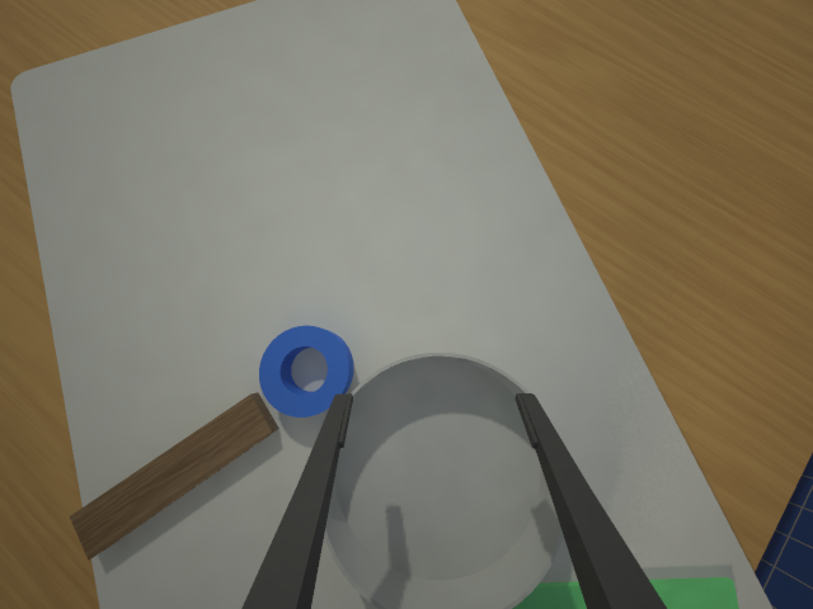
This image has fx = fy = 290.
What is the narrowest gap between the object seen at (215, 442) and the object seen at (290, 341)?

~11mm.

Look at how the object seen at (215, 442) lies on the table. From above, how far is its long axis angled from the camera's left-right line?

~35°.

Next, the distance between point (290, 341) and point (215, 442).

~83mm.

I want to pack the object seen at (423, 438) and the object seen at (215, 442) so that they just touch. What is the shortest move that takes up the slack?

~41mm.

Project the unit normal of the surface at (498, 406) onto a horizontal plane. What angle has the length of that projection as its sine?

~0°.

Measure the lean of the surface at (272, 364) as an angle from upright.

~90°.

